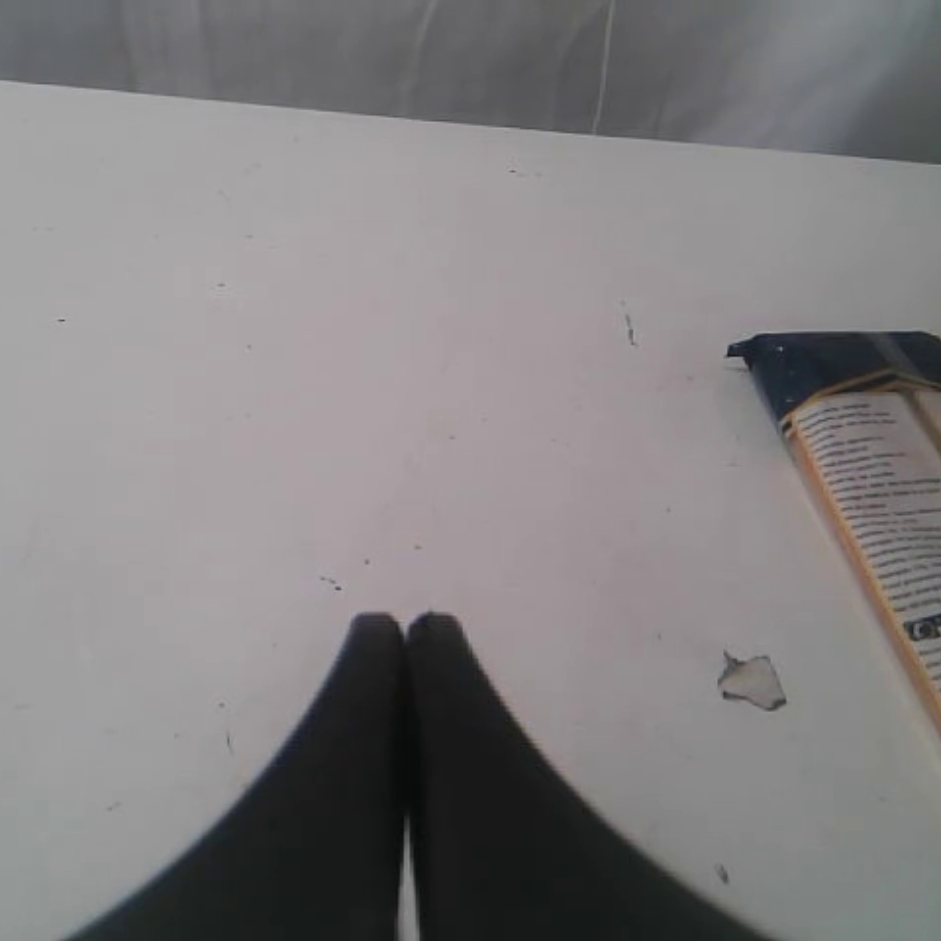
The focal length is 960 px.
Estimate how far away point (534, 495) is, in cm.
37.7
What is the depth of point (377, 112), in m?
0.78
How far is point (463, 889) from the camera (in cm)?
6.4
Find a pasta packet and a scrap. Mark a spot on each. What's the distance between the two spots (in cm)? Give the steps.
Pasta packet: pixel (922, 547), depth: about 33.7 cm
Scrap: pixel (749, 683), depth: about 31.0 cm
Difference in the image plane: about 8.0 cm
Depth difference = 33.7 - 31.0 = 2.7 cm
Straight-line distance = sqrt(difference in the image plane^2 + depth difference^2) = sqrt(8.0^2 + 2.7^2) = 8.4 cm
